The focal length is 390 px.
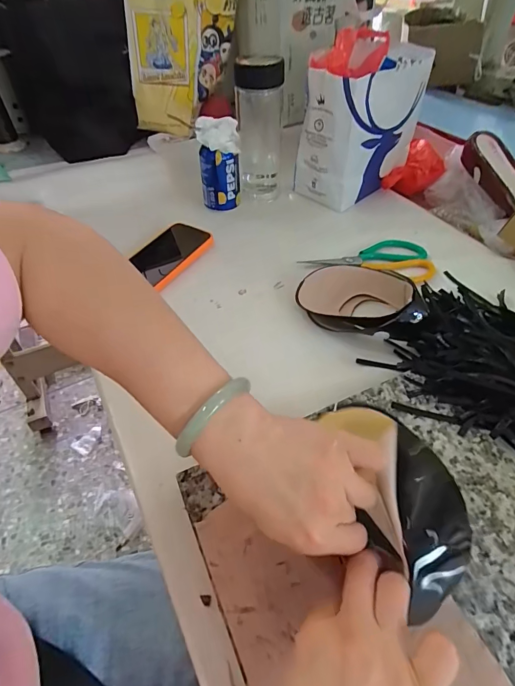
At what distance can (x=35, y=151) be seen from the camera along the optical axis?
0.762 m

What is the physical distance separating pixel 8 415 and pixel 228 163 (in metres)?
1.100

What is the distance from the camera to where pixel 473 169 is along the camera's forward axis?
27.36 inches

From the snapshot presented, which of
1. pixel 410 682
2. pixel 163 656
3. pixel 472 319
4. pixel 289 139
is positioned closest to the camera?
pixel 410 682

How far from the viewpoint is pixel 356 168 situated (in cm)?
64.7

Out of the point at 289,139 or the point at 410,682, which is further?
the point at 289,139

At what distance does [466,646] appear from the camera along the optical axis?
26.7 cm

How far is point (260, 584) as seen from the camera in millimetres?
295

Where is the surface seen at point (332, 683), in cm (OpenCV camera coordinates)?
(3.7, 16.7, 19.8)

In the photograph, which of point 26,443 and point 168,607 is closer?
point 168,607

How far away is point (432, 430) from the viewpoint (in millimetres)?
378

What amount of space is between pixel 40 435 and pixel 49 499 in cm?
20.8

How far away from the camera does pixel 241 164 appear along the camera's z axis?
0.721 m

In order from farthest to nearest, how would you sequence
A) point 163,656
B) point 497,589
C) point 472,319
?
point 472,319 > point 163,656 > point 497,589

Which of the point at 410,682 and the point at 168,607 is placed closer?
the point at 410,682

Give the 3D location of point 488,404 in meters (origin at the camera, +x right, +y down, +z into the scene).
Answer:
(0.225, 0.059, 0.379)

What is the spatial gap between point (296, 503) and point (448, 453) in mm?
192

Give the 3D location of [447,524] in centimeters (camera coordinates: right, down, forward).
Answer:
(12.9, 12.2, 26.8)

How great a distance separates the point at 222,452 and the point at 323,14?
0.840 meters

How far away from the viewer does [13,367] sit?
1.089m

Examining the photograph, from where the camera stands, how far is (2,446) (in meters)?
1.179

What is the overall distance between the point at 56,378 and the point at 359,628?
1355 mm

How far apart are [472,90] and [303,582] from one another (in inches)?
49.52
